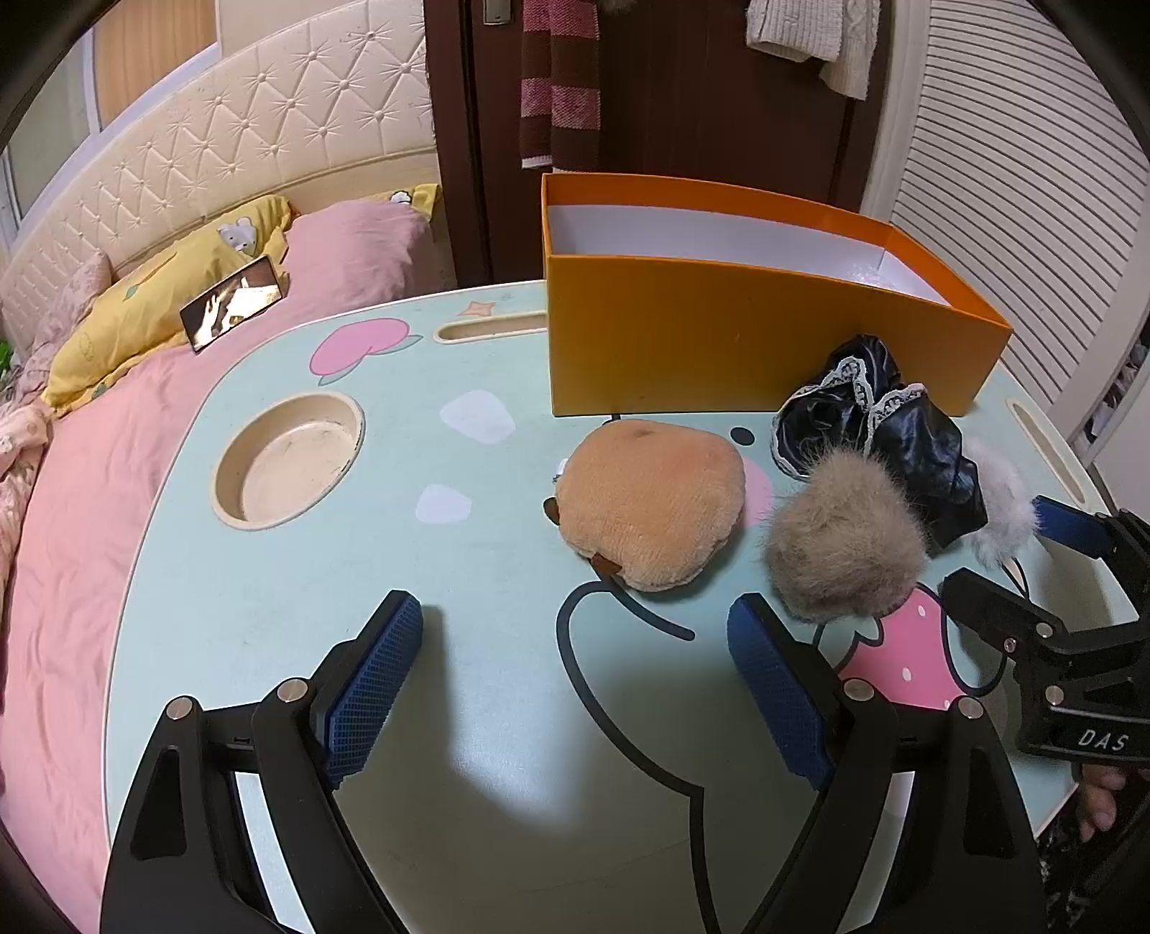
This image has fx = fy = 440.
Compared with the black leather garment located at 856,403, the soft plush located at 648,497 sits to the left in the photo.
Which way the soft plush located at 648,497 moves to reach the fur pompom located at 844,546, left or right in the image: right.
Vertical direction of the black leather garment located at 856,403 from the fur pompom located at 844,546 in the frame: up
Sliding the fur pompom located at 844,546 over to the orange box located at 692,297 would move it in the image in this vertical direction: up.
